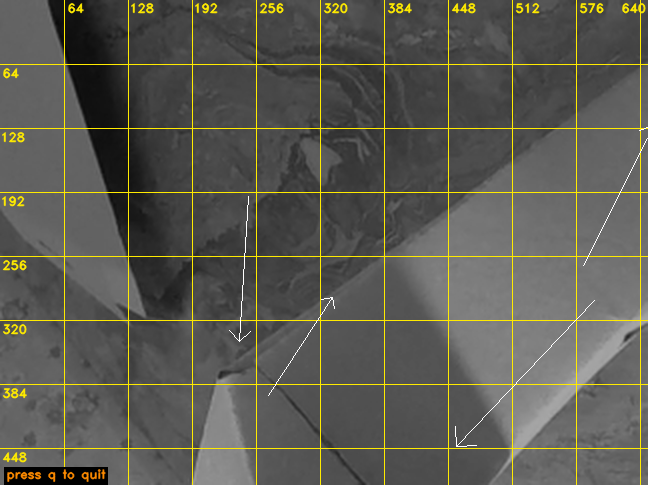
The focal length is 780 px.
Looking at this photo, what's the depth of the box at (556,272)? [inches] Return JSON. {"estimate_in": 4.2}
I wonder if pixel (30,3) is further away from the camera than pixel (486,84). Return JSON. {"estimate": true}
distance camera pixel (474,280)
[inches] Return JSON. {"estimate_in": 4.1}
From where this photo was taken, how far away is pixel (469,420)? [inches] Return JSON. {"estimate_in": 3.7}
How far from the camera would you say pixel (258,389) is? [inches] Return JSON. {"estimate_in": 3.6}
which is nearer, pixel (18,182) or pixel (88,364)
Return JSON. {"estimate": "pixel (18,182)"}
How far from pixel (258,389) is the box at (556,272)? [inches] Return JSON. {"estimate_in": 1.7}
